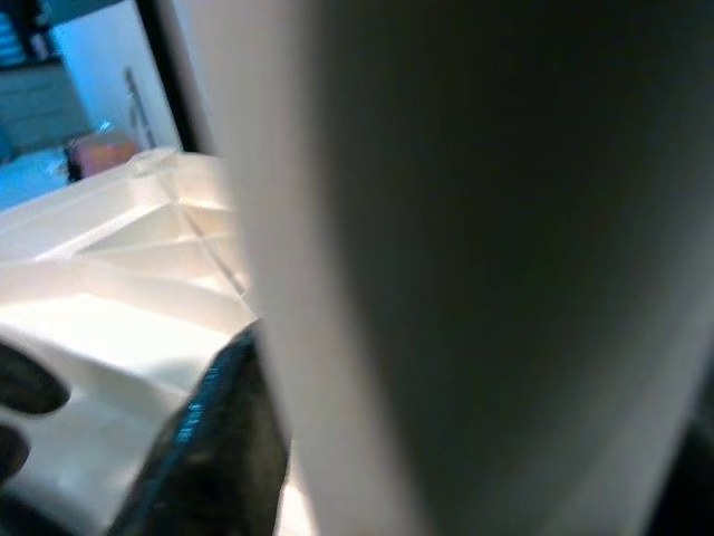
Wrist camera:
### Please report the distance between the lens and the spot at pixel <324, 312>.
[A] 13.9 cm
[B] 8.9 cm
[B] 8.9 cm

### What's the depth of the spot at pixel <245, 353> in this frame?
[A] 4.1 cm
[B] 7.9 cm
[B] 7.9 cm

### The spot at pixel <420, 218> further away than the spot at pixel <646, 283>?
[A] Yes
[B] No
[B] No

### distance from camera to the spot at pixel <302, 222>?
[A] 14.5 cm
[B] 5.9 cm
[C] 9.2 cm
[C] 9.2 cm

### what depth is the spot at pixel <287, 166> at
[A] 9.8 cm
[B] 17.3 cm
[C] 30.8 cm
[A] 9.8 cm

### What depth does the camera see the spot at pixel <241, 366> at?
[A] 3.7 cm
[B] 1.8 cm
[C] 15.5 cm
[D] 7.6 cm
[D] 7.6 cm

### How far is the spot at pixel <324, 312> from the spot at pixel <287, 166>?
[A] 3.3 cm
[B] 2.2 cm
[A] 3.3 cm

